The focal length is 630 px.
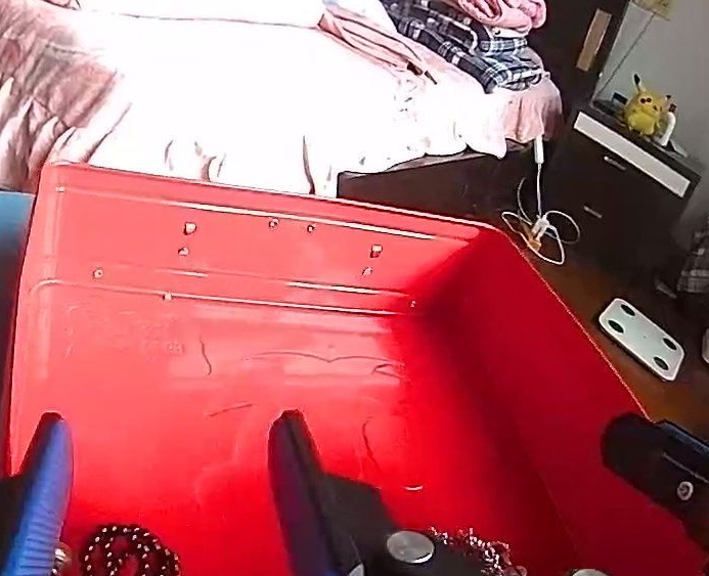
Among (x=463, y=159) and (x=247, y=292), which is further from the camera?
(x=463, y=159)

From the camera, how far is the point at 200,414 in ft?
0.835

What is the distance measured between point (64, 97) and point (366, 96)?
0.615 meters

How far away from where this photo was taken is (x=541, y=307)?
319 mm

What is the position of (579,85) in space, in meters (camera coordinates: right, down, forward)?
(0.929, -0.760, 2.292)

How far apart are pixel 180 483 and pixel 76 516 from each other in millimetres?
43

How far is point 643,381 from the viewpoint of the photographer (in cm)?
159.0

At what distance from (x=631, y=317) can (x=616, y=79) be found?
0.983 metres

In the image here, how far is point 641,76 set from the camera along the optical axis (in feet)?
7.177

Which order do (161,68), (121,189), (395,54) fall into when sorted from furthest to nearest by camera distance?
1. (395,54)
2. (161,68)
3. (121,189)

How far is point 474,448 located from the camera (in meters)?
0.307

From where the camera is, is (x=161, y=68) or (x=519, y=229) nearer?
(x=161, y=68)

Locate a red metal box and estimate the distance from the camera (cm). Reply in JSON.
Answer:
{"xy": [273, 226], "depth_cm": 30.5}

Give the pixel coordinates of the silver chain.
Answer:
[483,554]

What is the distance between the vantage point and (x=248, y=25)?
1184 mm

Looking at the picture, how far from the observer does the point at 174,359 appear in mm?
274

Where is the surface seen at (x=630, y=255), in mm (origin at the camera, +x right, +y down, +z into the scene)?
(976, -102, 2042)

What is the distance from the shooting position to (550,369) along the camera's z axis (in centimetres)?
30.9

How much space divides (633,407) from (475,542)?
0.090 m
